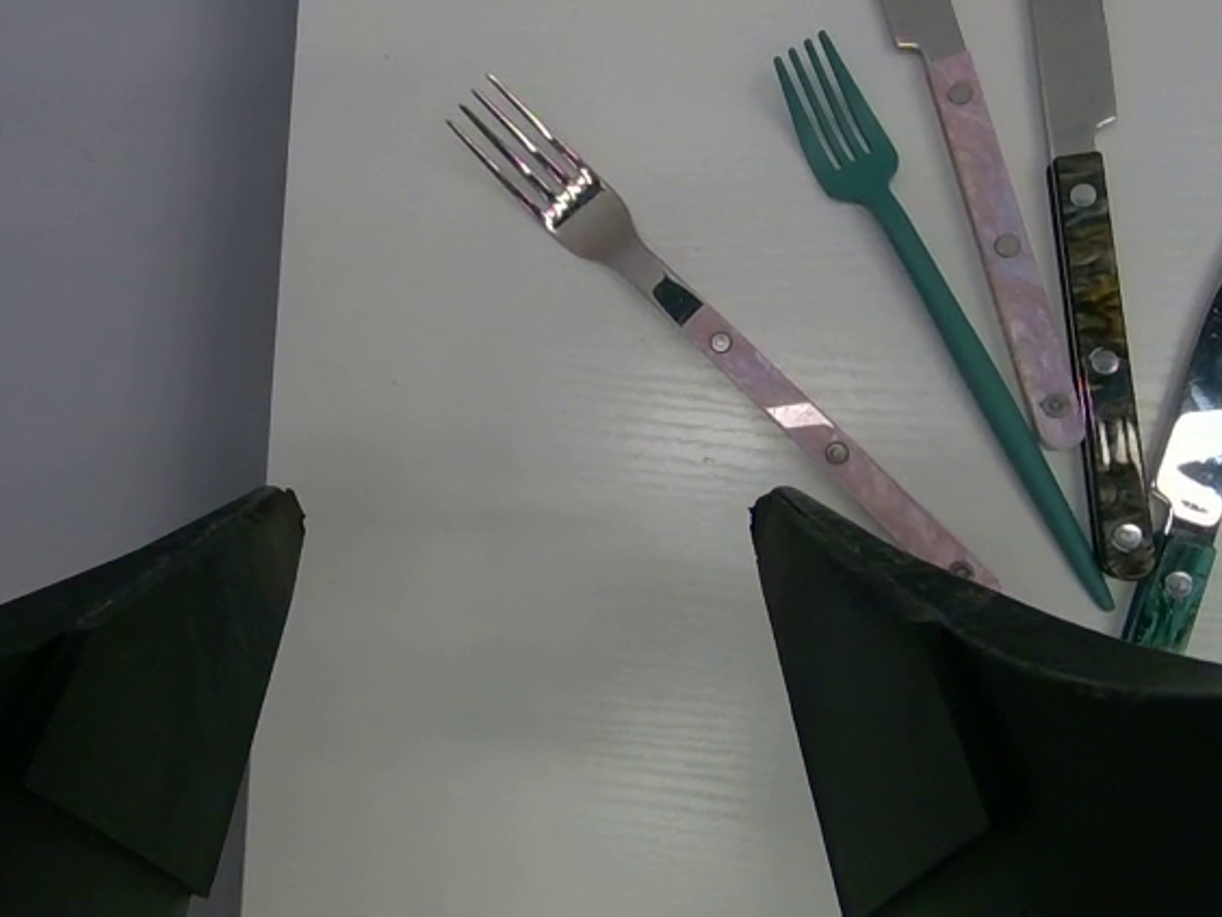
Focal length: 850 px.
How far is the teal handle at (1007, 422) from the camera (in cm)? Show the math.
True size ≈ 12.9 cm
Opposite edges: (880, 195), (1111, 608)
Apparent size = √((1111 − 880)² + (608 − 195)²) = 473 px
Depth = focal length × true size / apparent size = 850 × 12.9 / 473 = 23.2 cm
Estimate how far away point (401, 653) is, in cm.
28.5
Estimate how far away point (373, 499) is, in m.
0.293
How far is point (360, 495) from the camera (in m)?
0.294
